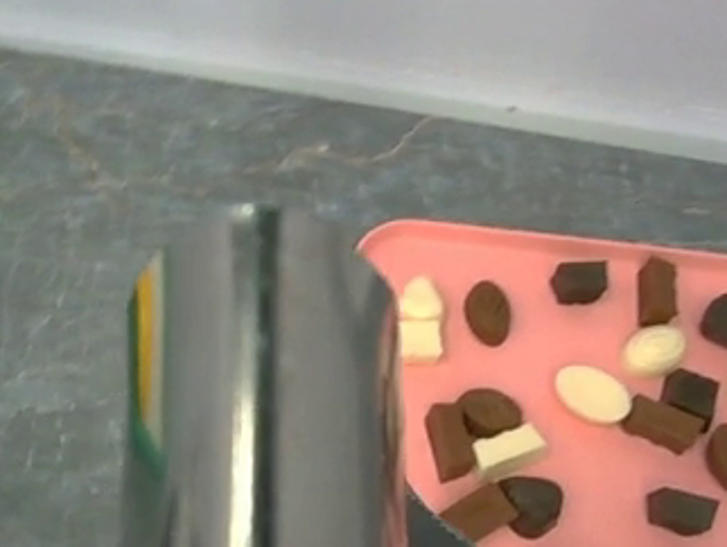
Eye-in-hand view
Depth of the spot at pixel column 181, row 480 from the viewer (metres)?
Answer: 0.074 metres
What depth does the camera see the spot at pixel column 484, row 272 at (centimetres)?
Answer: 51.7 centimetres
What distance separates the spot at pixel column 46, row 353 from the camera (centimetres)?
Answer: 47.3 centimetres
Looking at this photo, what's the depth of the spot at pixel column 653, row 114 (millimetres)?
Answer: 595 millimetres
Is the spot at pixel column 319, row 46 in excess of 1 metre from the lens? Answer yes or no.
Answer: No
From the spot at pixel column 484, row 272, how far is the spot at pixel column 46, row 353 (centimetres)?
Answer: 25.1 centimetres
